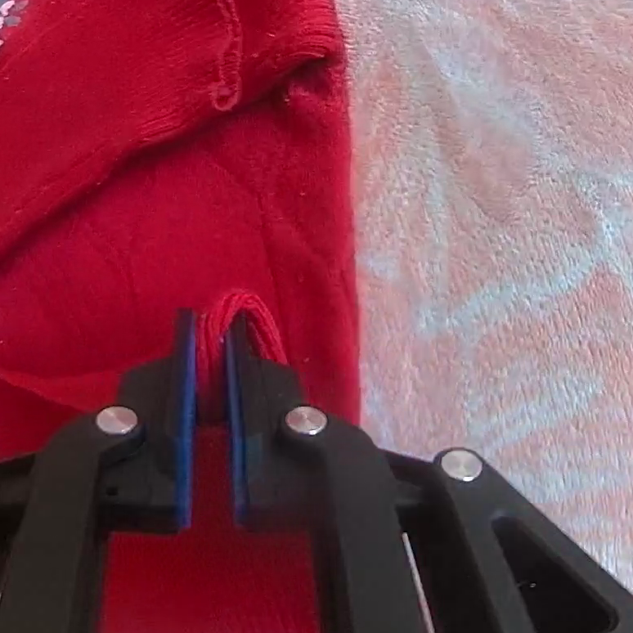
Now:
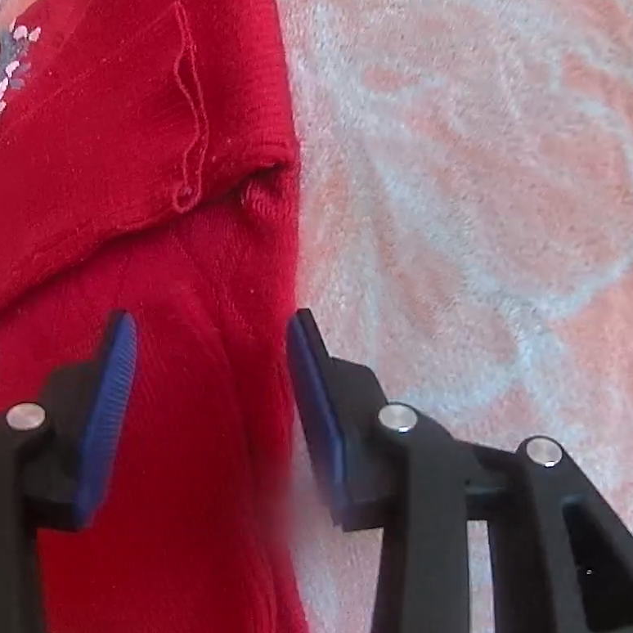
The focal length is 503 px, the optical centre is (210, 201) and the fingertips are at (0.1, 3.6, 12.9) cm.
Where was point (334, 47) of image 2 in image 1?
out of view
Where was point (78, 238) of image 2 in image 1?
[94, 160]
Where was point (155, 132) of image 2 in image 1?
[183, 38]
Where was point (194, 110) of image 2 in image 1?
[225, 14]
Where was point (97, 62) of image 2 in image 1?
out of view
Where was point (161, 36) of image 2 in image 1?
out of view
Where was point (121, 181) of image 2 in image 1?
[145, 93]
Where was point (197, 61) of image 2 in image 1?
out of view
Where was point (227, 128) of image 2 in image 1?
[268, 24]
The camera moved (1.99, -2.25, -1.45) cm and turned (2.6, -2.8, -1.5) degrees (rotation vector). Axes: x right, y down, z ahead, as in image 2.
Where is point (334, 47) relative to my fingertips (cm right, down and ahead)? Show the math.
Match in image 1: out of view, so can't triangulate
Depth by eye ≈ 14.9 cm
Right of the camera ≈ 3.9 cm
Down from the camera ≈ -4.9 cm
Offset = (right, down, depth) - fingertips = (3.9, -4.9, 14.9) - (0.1, 3.6, 12.9) = (3.8, -8.5, 2.0) cm
Would the fingertips close on that exact spot? no
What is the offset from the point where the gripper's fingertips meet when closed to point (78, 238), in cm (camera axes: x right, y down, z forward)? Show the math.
Match in image 1: (94, 160)
Lens distortion: small
Without the rotation = (94, 160) rotated by (-2.6, 2.8, 1.5) degrees = (121, 181)
Shift in y = 181 - 238 = -57 px
Pixels from centre = 181 - 201 = -20 px
Depth = (focal length × move down - pixels from centre × move ahead) / shift = (503 × (-2.25) - (-20) × (-1.45)) / (-57) = (-1131.75 - 29) / (-57) = -1160.75 / (-57) = 20.4 cm
Right of the camera = (x - centre x) × depth / focal length = (78 - 210) × 20.4 / 503 = -5.4 cm
Down from the camera = (y - centre y) × depth / focal length = (238 - 201) × 20.4 / 503 = 1.5 cm
Offset = (right, down, depth) - fingertips = (-5.4, 1.5, 20.4) - (0.1, 3.6, 12.9) = (-5.5, -2.1, 7.5) cm
Would the fingertips close on that exact spot? no
